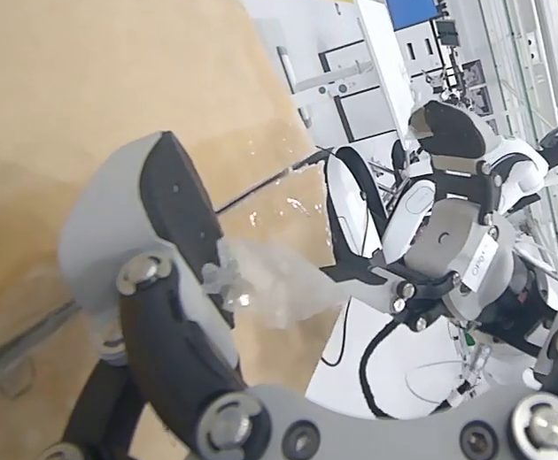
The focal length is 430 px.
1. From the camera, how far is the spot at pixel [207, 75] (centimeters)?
22.3
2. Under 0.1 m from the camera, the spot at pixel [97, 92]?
Nope
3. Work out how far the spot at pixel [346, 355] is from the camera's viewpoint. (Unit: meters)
2.394
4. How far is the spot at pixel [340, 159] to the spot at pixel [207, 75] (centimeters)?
185.8
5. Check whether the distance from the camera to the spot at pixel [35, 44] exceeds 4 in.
Yep
